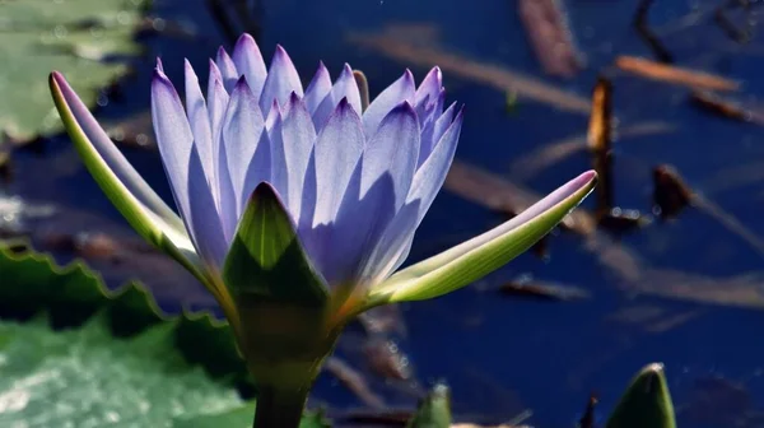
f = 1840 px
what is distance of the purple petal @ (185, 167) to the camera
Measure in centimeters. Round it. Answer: Close to 41cm.
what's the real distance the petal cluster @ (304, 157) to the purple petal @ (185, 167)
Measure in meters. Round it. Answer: Straight line: 0.03m.
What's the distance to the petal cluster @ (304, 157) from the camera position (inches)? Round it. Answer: The depth is 16in.
